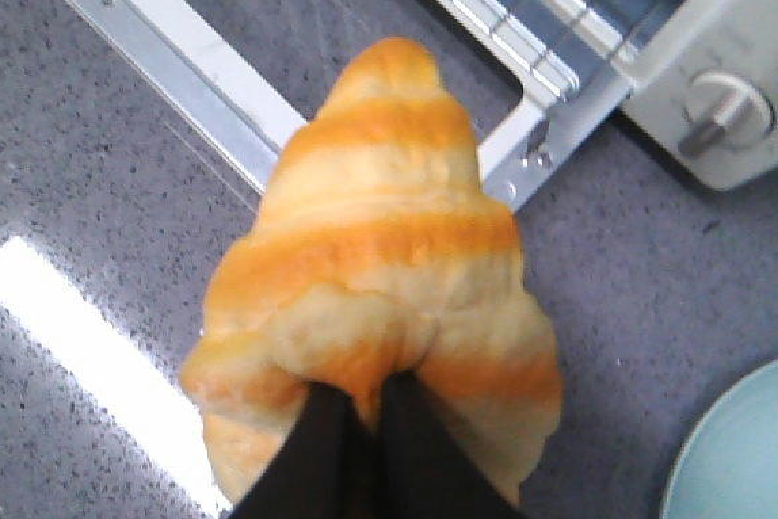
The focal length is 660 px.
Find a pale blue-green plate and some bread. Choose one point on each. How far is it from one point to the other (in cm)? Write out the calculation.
Pale blue-green plate: pixel (746, 491), depth ≈ 31.8 cm
Bread: pixel (386, 275), depth ≈ 11.6 cm
Gap in the image plane ≈ 20.7 cm
Depth gap = 31.8 − 11.6 = 20.2 cm
Distance = √(gap in the image plane² + depth gap²) = √(20.7² + 20.2²) = 28.9 cm
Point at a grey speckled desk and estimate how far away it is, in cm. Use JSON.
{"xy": [56, 194], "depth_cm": 32.5}
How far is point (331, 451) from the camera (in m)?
0.087
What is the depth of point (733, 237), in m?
0.350
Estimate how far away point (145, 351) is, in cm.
31.3
